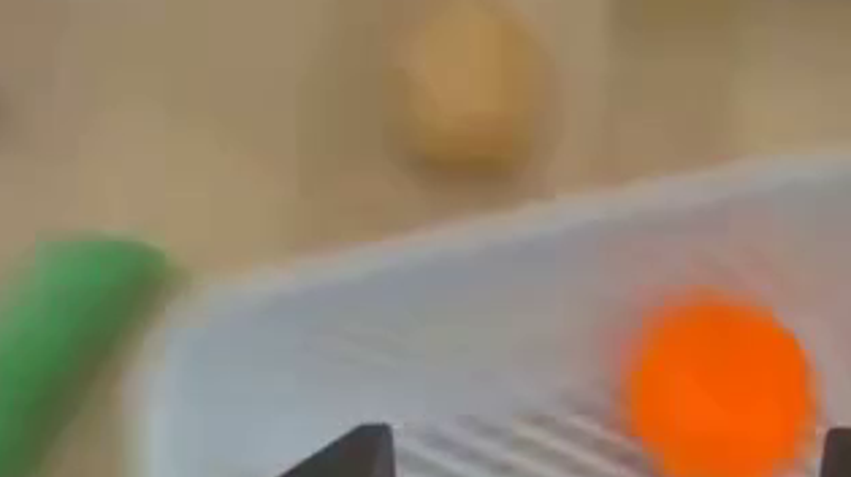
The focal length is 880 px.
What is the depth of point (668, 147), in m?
0.286
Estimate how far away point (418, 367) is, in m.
0.233
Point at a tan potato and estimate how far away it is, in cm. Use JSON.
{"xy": [472, 55], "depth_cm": 26.2}
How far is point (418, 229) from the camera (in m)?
0.276
